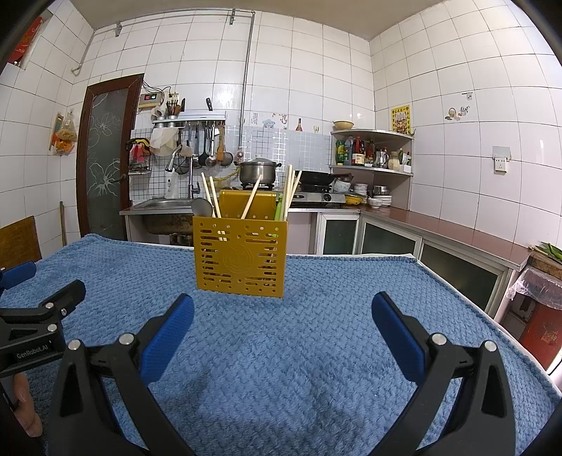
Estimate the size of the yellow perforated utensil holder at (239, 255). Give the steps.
Actual size ≈ 15.0 cm
Opposite edges: (194, 253), (285, 259)
Size in the image = sqrt((285 - 194)^2 + (259 - 253)^2) = 91 px
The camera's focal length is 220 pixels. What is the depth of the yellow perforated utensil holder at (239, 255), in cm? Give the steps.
Depth = focal length * actual size / size in the image = 220 * 15.0 / 91 = 36.3 cm
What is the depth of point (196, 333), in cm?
24.2
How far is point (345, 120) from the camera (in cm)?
183.9
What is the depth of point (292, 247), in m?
1.414
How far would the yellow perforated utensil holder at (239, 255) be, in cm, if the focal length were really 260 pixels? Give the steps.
Depth = focal length * actual size / size in the image = 260 * 15.0 / 91 = 42.9 cm
